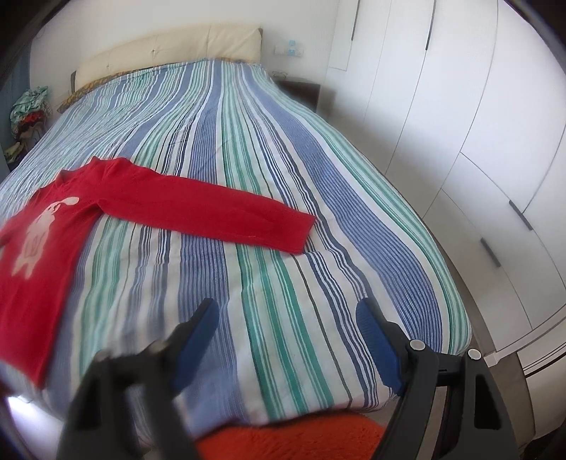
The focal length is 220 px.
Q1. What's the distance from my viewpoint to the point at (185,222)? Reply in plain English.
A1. That's 26.8 cm.

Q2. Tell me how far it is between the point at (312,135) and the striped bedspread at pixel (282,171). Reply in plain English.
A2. Around 15.1 cm.

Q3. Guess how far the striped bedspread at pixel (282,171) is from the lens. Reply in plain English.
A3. About 36.0 cm.

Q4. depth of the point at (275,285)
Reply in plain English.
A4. Depth: 21.8 cm.

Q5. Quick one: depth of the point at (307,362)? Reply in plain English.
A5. Somewhere near 16.4 cm.

